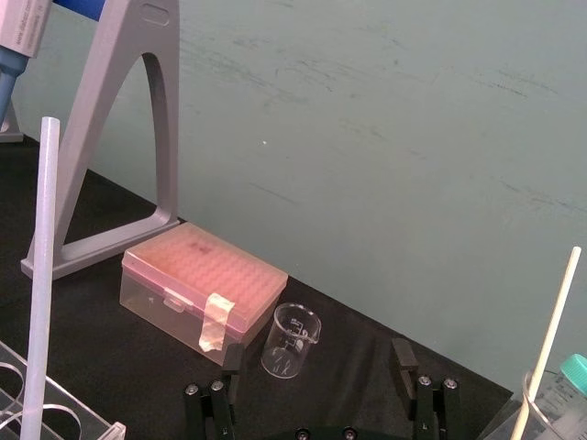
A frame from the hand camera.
Query: I want to know how far the pink box seen at (197, 285) is from the camera.
Options: 51.7 cm | 28.1 cm
Result: 28.1 cm
Query: how far away is the point at (171, 400) from the pink box seen at (197, 285)
Options: 8.2 cm | 2.2 cm | 15.6 cm | 4.3 cm
Result: 8.2 cm
Query: i need the depth for the point at (441, 216)
Options: 61.2 cm | 118.0 cm | 227.6 cm | 31.7 cm
Result: 61.2 cm
Query: In the actual world, the point at (44, 115) is how far from the point at (60, 202)?
Options: 51.1 cm | 75.0 cm
Result: 75.0 cm
